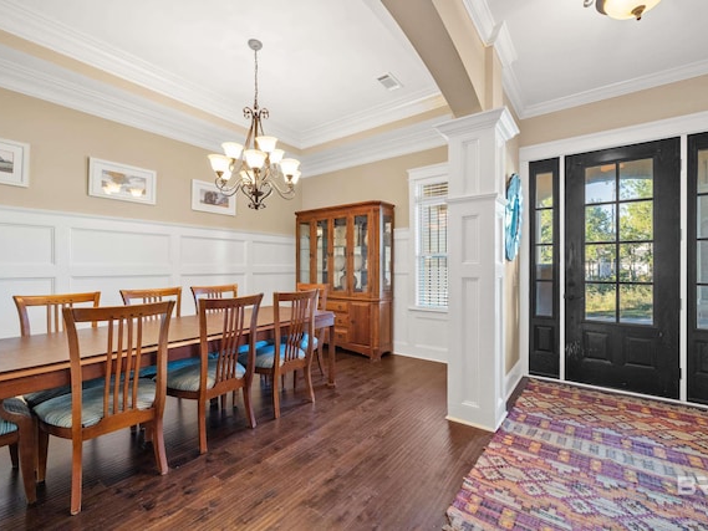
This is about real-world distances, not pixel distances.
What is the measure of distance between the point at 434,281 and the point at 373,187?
62.0 inches

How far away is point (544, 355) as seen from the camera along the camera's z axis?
11.3 ft

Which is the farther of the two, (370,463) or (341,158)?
(341,158)

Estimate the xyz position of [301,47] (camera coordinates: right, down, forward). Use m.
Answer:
(-0.45, -1.90, 2.93)

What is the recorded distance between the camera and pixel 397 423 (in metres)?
2.50

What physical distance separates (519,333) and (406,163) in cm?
249

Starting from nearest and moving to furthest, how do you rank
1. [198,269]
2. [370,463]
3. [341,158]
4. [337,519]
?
[337,519]
[370,463]
[198,269]
[341,158]

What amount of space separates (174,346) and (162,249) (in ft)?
7.27

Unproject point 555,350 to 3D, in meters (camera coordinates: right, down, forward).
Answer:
(2.07, 0.87, 3.38)

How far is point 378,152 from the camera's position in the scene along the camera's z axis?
15.1 ft

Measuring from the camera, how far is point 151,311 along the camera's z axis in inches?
71.0

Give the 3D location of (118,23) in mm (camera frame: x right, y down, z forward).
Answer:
(-1865, -1931, 2709)

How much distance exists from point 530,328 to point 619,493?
1.92 meters

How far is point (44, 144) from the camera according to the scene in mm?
3113

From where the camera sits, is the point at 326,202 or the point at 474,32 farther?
the point at 326,202

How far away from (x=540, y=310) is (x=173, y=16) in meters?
4.20

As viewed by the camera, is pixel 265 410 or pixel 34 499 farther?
pixel 265 410

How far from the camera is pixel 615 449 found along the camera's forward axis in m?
2.12

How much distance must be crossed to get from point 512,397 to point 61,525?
10.3 feet

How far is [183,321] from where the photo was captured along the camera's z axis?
9.18ft

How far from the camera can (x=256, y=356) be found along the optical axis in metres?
2.79

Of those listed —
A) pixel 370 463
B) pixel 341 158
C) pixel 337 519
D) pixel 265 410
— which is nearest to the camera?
pixel 337 519

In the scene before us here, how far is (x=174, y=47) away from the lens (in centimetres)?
300
